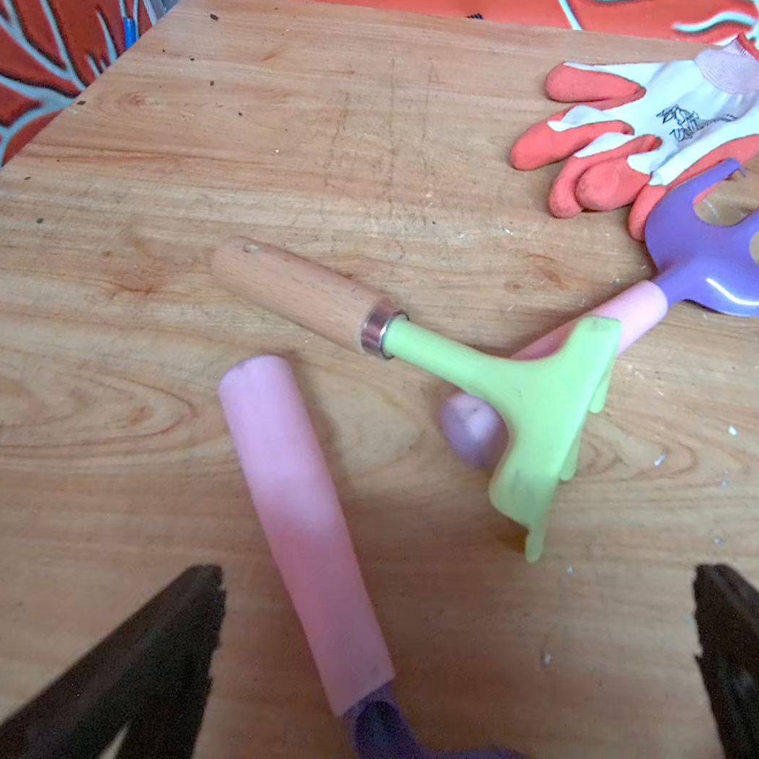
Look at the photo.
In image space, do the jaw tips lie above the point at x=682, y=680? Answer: Yes
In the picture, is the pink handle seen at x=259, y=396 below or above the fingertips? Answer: Above
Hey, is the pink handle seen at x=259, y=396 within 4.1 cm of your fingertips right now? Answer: No
